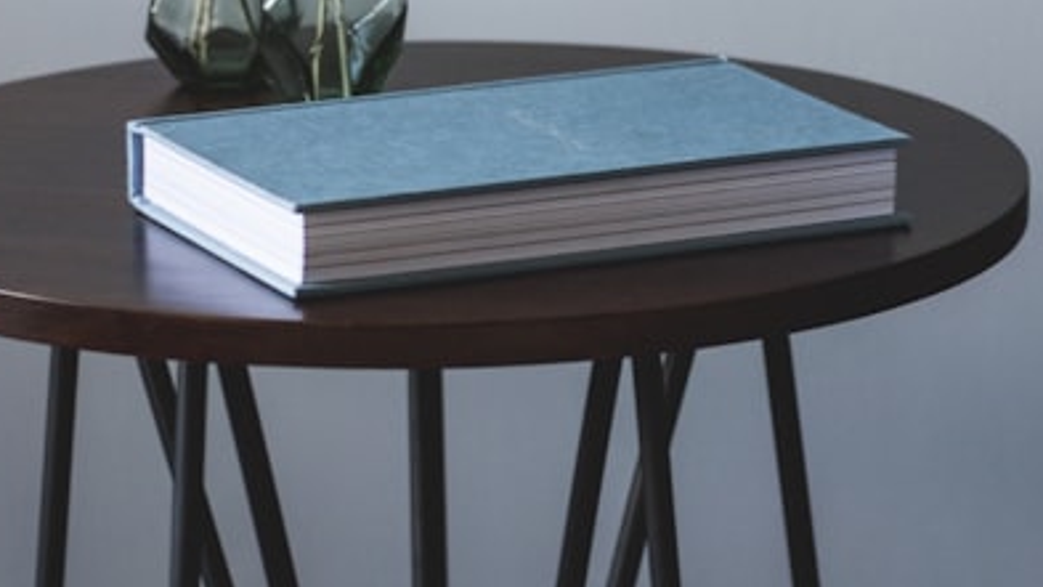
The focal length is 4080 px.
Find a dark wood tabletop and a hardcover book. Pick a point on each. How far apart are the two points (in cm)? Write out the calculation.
Dark wood tabletop: pixel (147, 288), depth ≈ 133.3 cm
Hardcover book: pixel (510, 176), depth ≈ 134.0 cm
Difference in the image plane ≈ 12.3 cm
Depth difference = 134.0 - 133.3 = 0.7 cm
Total distance = √(difference in the image plane² + depth difference²) = √(12.3² + 0.7²) = 12.3 cm
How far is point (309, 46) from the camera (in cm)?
152.6
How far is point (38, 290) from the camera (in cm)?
132.9
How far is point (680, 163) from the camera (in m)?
1.362
